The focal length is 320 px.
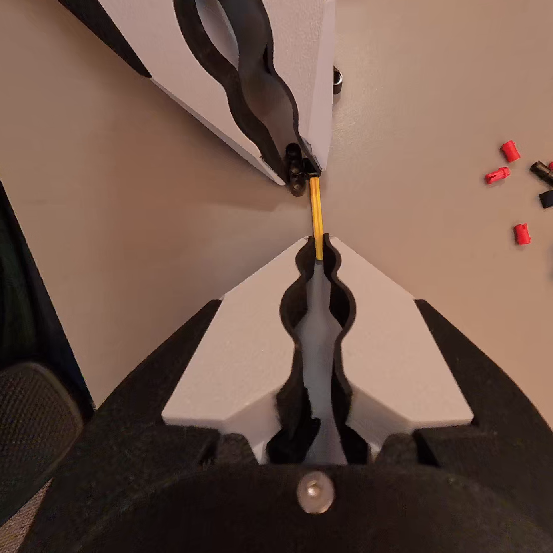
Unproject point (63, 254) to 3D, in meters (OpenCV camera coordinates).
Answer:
(-0.098, -0.011, 0.167)

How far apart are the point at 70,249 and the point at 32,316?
118 mm

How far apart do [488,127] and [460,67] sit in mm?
34

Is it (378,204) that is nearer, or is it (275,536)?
(275,536)

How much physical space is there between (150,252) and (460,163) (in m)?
0.157

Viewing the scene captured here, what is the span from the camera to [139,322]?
0.533 feet

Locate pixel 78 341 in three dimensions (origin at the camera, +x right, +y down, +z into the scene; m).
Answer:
(-0.090, 0.030, 0.165)

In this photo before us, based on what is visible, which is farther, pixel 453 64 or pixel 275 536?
pixel 453 64

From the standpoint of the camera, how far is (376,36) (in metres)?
0.154

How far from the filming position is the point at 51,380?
0.758 ft

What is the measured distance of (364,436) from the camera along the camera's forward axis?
73 millimetres

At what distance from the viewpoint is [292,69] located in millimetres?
108

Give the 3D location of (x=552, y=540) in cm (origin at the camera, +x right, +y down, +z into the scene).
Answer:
(3.8, 3.7, 4.1)

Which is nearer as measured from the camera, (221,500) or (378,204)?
(221,500)

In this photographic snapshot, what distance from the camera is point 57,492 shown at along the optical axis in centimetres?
5.9

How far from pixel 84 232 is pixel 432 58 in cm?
19.1

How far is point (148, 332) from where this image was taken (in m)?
0.162

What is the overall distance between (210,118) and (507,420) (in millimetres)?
130

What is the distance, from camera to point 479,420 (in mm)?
60

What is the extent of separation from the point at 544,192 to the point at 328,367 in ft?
0.443

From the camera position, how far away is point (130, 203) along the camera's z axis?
0.540 ft
